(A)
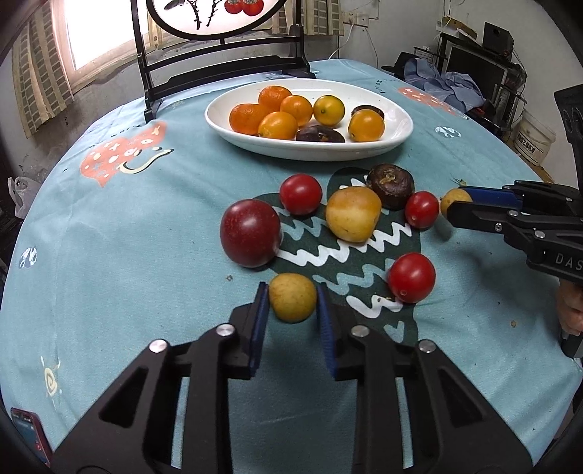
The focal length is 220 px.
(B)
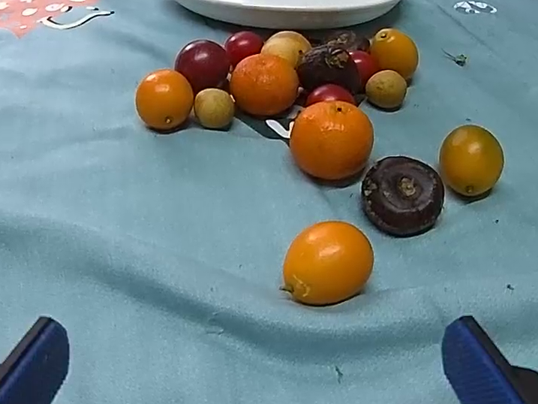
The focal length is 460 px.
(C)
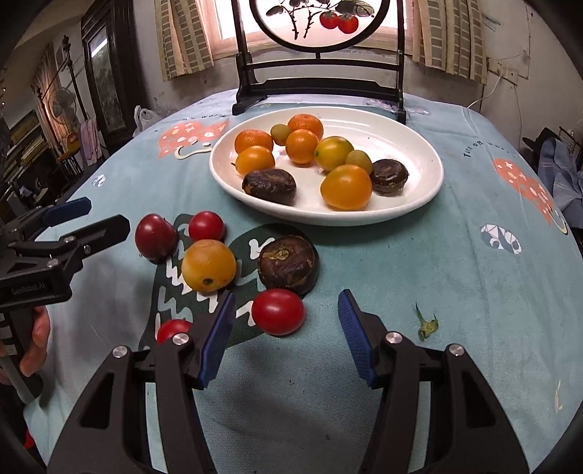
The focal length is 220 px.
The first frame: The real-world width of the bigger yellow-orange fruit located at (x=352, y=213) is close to 35 mm.
